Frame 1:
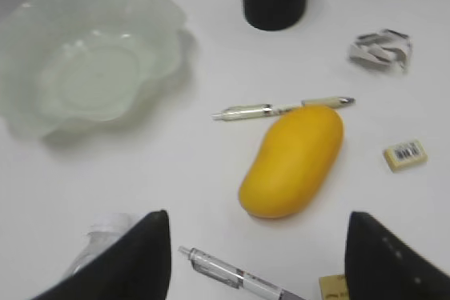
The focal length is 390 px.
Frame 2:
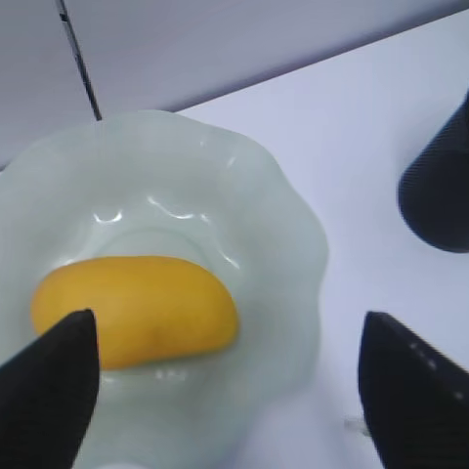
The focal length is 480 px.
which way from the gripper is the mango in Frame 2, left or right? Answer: Left.
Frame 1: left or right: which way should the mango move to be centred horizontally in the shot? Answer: Left.
